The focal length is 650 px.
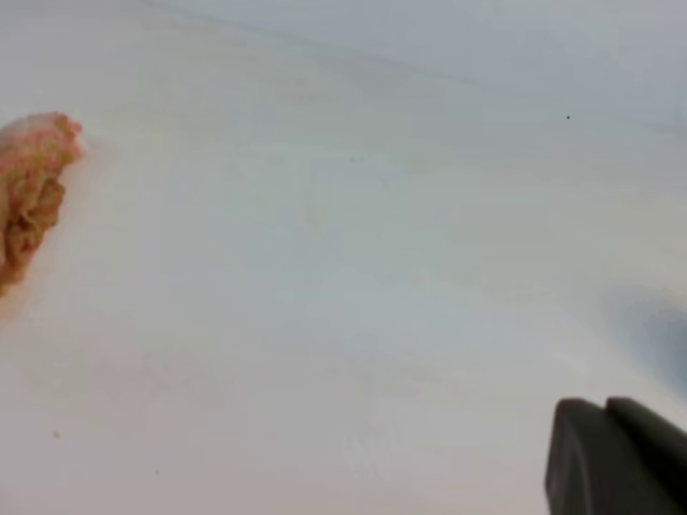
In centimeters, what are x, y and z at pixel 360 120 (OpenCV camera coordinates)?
(1.9, -10.3, 43.0)

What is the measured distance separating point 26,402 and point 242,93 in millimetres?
254

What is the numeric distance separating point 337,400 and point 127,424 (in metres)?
0.082

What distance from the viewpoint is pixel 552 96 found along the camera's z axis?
0.506 metres

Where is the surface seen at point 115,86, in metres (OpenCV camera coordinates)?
(-0.132, -0.116, 0.401)

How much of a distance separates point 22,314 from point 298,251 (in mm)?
128

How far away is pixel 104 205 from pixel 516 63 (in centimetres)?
33.3

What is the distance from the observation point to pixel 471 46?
1.632 ft

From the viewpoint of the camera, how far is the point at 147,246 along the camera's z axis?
31.0 cm

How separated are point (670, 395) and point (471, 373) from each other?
9.7 cm

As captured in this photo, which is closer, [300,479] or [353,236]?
[300,479]

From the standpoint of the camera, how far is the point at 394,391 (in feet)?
0.908

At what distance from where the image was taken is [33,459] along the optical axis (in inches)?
8.72

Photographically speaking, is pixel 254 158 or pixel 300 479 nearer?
pixel 300 479

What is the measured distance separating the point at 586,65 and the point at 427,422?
35.0 cm

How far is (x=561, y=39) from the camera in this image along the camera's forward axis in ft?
1.599

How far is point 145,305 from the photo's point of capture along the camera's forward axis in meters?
0.285

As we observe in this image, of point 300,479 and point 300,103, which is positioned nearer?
point 300,479

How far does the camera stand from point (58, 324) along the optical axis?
267mm

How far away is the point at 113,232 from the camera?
313mm

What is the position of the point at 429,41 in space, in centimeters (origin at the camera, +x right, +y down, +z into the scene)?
(7.4, -17.9, 49.8)
